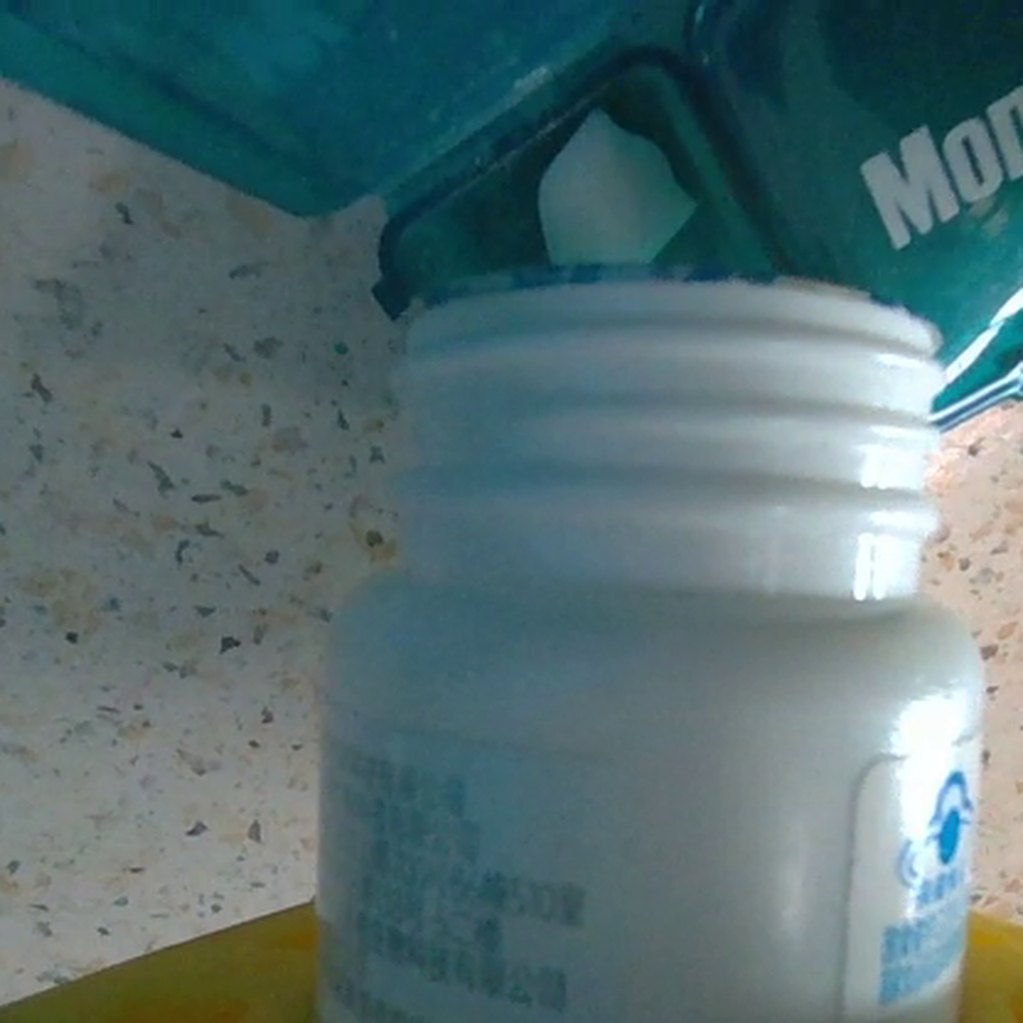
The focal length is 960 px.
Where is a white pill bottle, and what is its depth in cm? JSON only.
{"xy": [655, 812], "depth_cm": 5.3}
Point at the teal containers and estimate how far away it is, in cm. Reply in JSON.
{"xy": [975, 173], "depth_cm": 7.4}
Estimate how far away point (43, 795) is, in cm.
12.4
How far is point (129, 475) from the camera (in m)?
0.103
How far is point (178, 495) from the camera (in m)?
0.104
